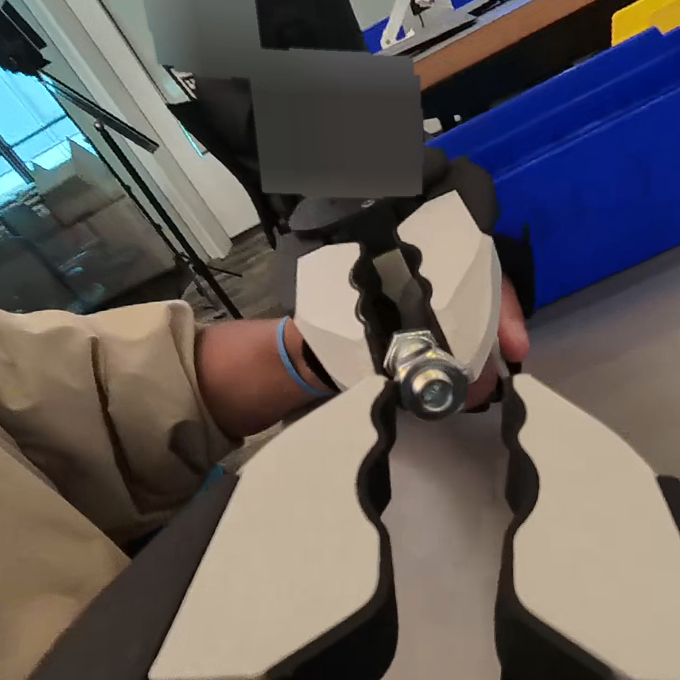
The spot at (360, 484) nearer to the lens than the spot at (532, 651)?
a. No
b. Yes
Answer: a.
The spot at (120, 439) nearer to the lens than the spot at (480, 553)?
a. Yes
b. No
Answer: b.
The spot at (416, 228) nearer to the lens than the spot at (127, 207)?
a. Yes
b. No
Answer: a.
Find the depth of the spot at (627, 541).
a. 6.9 cm
b. 11.4 cm
Answer: a.
Between the spot at (416, 228) and the spot at (480, 553), how far is it?
a. 32.0 cm
b. 14.8 cm
Answer: b.
For the log: distance between the spot at (120, 439) and the spot at (360, 484)?
a. 17.5 cm
b. 11.7 cm
c. 39.8 cm
d. 26.4 cm
Answer: c.
